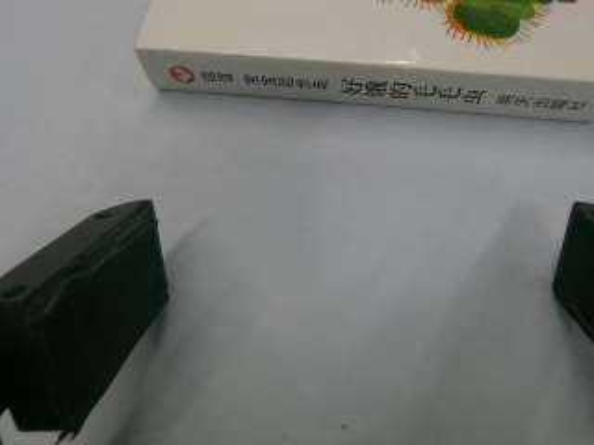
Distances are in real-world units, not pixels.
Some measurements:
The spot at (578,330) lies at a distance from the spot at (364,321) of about 5.0 cm.
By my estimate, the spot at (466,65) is 10.0 cm from the camera.
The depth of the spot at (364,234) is 10.0 cm.
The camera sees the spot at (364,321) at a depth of 9.2 cm.
